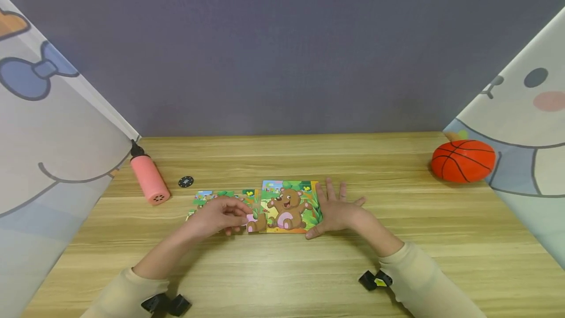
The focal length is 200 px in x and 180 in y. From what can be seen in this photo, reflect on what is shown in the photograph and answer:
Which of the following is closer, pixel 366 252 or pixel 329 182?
pixel 366 252

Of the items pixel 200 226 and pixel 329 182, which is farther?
pixel 329 182

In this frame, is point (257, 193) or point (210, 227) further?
point (257, 193)

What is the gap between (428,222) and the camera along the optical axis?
0.456 metres

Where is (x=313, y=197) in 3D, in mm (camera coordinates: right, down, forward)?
(74, 108, 497)

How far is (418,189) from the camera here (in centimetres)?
51.0

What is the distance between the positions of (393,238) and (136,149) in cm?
69.5

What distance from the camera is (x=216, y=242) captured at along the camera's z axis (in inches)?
16.89

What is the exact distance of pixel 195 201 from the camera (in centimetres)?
49.0

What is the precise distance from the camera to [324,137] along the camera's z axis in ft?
2.100

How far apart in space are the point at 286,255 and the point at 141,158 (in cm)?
46.2

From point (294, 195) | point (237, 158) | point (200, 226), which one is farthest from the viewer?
point (237, 158)

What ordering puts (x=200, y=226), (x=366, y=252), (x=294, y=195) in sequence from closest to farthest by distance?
(x=200, y=226), (x=366, y=252), (x=294, y=195)

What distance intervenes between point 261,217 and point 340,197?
18.9 centimetres

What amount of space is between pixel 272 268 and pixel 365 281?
6.86 inches

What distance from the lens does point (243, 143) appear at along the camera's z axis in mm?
626

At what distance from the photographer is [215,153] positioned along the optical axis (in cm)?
59.9

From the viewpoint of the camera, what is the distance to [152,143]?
0.632 m

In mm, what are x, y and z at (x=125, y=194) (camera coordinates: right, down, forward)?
(-412, 102, 514)

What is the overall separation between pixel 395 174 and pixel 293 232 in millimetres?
332

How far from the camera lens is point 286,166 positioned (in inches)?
21.95

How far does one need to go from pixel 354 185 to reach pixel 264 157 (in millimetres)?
263

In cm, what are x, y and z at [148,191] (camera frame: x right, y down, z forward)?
(-31.9, 8.5, 46.7)
